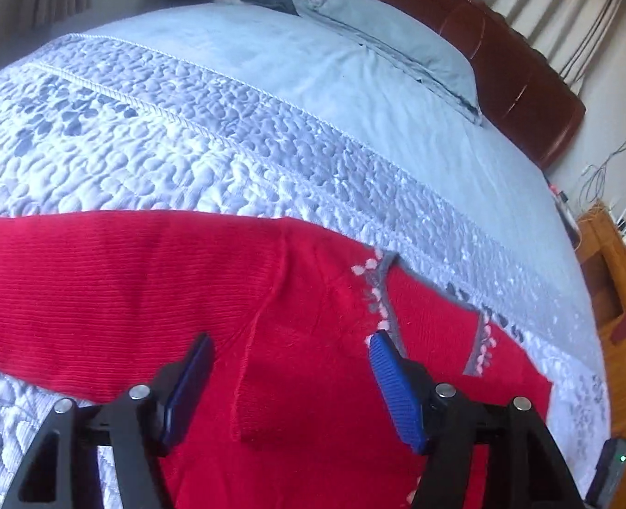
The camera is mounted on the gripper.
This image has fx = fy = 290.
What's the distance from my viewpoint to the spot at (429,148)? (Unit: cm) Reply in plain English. Around 53.0 centimetres.
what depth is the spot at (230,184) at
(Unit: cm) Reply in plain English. It's about 24.9 centimetres away.
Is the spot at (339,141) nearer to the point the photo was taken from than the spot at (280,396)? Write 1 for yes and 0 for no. 0
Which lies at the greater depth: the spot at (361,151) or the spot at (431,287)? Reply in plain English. The spot at (361,151), it's more distant.
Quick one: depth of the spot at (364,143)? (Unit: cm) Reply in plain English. It's roughly 40.9 centimetres from the lens.
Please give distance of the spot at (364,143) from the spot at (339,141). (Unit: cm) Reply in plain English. roughly 5.4 centimetres
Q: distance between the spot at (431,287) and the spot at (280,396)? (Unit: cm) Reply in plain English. ~21.5 centimetres
